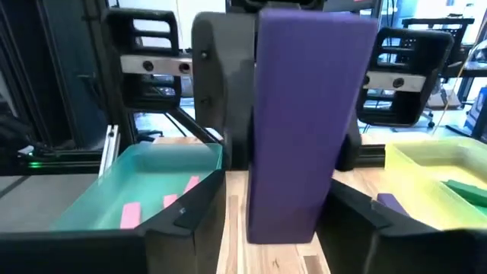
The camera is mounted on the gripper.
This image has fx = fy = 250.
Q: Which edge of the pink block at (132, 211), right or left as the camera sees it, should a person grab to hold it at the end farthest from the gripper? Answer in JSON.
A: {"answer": "left"}
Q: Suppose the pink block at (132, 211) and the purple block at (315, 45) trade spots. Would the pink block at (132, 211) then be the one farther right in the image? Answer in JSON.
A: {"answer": "yes"}
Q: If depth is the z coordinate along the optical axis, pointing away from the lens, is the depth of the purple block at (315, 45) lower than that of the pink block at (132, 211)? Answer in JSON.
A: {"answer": "yes"}
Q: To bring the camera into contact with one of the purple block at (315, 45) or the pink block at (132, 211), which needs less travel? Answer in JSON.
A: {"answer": "the purple block"}
